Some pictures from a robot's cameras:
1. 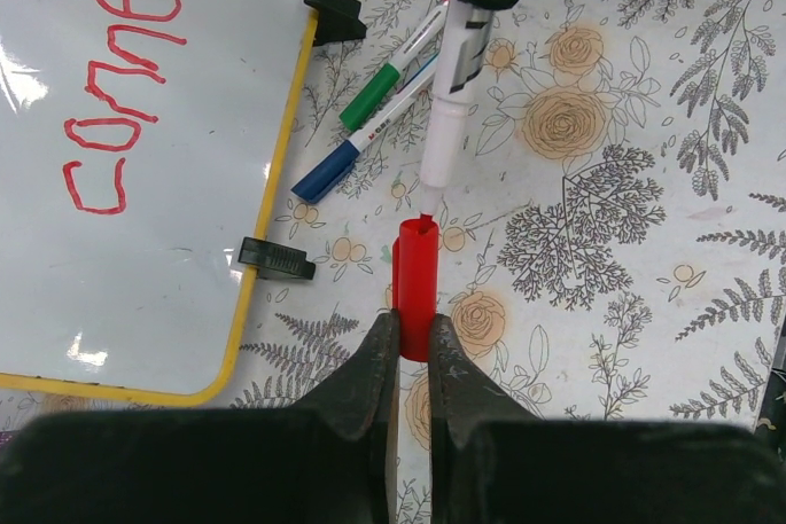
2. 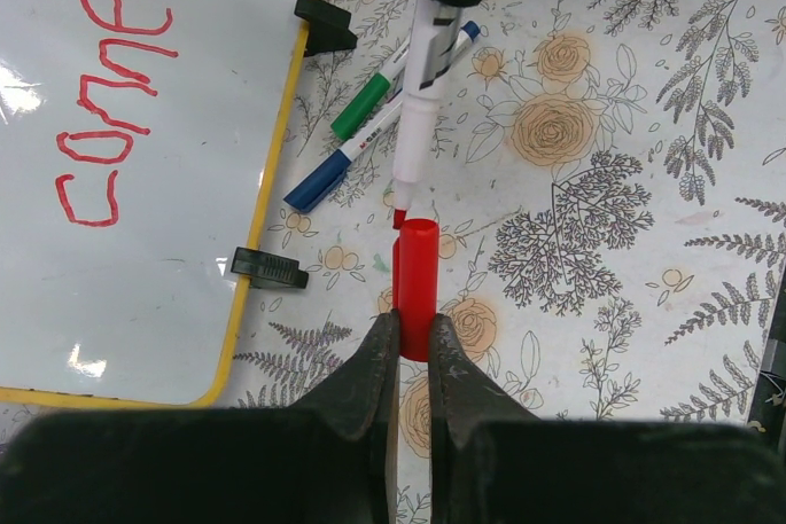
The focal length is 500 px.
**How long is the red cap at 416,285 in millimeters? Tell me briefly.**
The longest measurement of the red cap at 416,285 is around 40 mm.

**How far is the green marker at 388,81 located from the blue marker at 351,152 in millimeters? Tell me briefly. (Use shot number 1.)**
From the green marker at 388,81 to the blue marker at 351,152 it is 45 mm.

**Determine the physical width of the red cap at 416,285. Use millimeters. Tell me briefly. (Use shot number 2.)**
Edge to edge, the red cap at 416,285 spans 11 mm.

